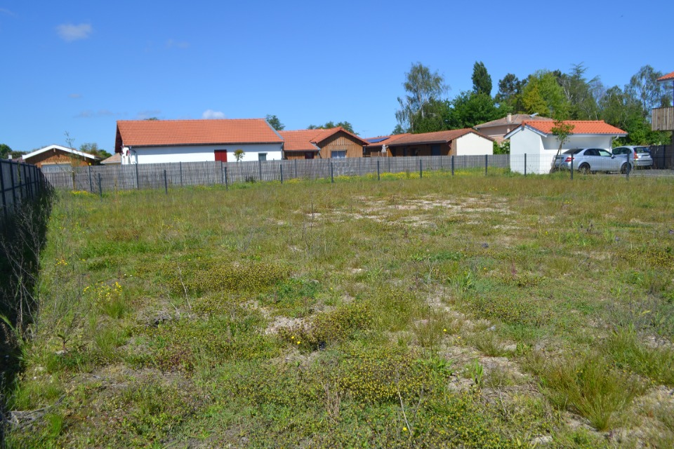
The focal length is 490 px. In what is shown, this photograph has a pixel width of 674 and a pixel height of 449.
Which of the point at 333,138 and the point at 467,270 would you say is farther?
the point at 333,138

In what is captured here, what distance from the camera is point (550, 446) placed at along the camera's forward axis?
114 inches

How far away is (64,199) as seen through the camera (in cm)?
1588

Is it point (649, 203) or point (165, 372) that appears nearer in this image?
point (165, 372)

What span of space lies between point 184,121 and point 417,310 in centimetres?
3493

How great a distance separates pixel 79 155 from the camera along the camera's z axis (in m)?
40.8

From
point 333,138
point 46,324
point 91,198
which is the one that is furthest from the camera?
point 333,138

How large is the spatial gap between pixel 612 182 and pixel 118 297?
732 inches

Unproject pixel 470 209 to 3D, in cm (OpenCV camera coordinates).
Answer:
(365, -41, 1351)

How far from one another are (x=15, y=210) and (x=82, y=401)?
394 inches

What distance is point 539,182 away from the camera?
20.1m

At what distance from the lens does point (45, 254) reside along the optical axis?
26.7 feet

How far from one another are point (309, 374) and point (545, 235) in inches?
260

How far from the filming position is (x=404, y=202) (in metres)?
15.7

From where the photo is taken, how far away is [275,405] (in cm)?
341

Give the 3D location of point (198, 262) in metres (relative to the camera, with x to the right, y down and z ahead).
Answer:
(-2.10, 0.58, 7.46)

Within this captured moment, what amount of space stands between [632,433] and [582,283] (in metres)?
3.30

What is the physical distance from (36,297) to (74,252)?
2994mm

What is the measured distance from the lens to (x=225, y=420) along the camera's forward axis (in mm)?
3275

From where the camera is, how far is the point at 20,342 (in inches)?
166

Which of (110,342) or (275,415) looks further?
(110,342)

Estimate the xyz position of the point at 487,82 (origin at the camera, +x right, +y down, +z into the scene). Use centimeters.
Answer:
(2331, -2201, 7612)

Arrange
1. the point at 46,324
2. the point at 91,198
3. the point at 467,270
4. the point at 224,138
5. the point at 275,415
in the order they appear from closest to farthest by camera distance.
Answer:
the point at 275,415, the point at 46,324, the point at 467,270, the point at 91,198, the point at 224,138
